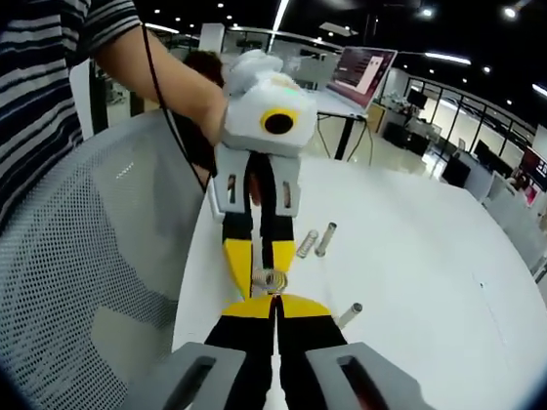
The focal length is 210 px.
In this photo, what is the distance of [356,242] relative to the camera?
0.333 metres

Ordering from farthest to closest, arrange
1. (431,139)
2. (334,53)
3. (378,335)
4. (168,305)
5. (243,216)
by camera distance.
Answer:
(334,53) → (431,139) → (168,305) → (378,335) → (243,216)

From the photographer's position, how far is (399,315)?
22.0cm

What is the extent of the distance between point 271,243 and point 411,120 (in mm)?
5399

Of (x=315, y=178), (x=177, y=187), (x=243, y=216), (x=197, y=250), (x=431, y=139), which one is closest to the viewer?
(x=243, y=216)

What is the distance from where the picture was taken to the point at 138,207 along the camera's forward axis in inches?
8.47

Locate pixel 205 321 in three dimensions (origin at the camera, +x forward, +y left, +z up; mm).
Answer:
(192, 74, -128)

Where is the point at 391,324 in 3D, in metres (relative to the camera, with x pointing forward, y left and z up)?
(0.210, -0.159, -0.160)

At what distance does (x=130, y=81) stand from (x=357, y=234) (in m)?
0.440

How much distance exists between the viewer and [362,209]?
418 millimetres

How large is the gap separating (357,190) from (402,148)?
4826 mm

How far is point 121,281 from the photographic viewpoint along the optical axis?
0.169 m

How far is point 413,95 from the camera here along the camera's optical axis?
3.417 meters

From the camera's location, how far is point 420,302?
0.783 ft

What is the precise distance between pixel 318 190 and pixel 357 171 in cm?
21.0

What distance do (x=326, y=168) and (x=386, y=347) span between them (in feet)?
1.512

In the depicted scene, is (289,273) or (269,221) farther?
(289,273)

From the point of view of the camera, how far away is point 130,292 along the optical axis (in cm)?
17.7

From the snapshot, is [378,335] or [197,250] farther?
[197,250]

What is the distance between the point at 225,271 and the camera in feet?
0.826

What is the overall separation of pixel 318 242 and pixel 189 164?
25.8cm

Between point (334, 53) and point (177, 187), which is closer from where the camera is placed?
point (177, 187)

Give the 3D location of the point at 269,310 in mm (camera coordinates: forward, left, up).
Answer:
(90, 2, -51)
